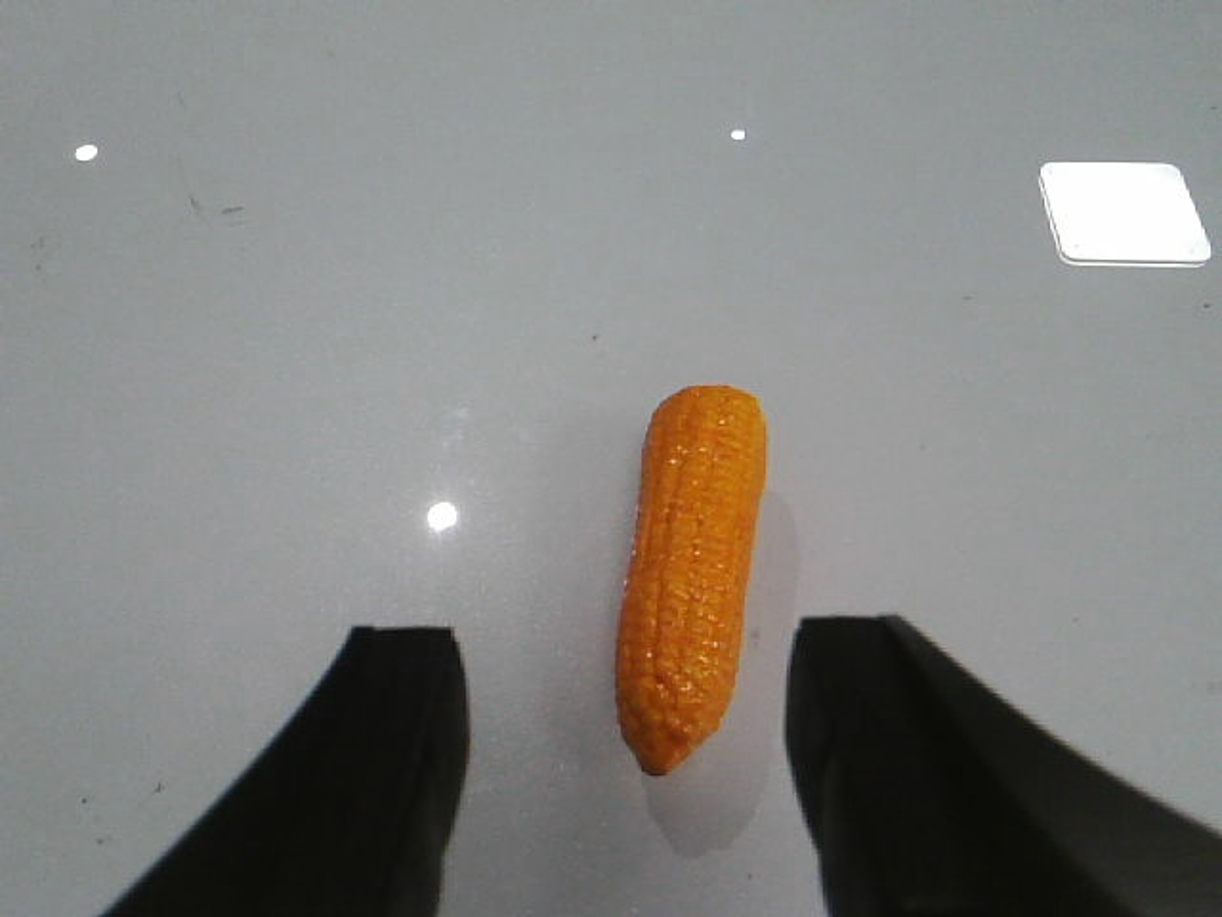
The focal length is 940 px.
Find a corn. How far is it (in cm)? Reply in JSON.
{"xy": [707, 444], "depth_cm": 31.5}
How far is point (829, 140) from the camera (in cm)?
47.4
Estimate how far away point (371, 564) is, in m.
0.346
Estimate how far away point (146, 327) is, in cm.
42.1
